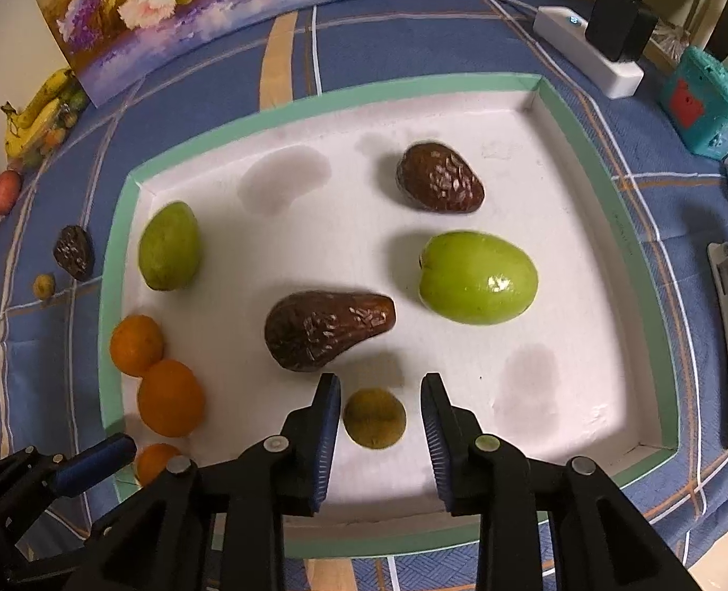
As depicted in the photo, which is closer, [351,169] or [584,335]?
[584,335]

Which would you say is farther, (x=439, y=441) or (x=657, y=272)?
(x=657, y=272)

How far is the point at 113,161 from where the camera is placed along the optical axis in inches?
9.09

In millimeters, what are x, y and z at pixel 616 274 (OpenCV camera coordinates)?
(136, -12, 136)

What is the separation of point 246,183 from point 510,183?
0.161m

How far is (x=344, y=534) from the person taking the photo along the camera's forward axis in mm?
123

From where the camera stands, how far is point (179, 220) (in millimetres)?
156

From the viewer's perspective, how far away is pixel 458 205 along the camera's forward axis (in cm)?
14.8

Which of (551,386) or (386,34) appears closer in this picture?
(551,386)

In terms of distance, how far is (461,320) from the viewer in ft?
0.433

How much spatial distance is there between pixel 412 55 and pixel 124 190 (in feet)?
0.779

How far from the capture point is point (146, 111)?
24.5cm

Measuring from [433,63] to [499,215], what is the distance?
0.141 m

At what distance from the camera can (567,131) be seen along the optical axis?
0.150 metres

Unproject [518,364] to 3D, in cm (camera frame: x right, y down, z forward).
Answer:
(7.3, 3.3, 14.0)

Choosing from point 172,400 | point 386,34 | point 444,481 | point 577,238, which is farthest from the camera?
point 386,34

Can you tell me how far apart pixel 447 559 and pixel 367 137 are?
243 millimetres

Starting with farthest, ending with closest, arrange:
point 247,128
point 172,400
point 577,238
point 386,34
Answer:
point 386,34
point 247,128
point 577,238
point 172,400

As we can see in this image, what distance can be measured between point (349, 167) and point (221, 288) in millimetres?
102

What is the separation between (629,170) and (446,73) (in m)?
0.150

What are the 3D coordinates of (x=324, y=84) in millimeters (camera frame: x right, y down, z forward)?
(-31, -157, 204)

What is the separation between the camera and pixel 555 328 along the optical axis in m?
0.141

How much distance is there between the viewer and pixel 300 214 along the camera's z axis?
178 mm
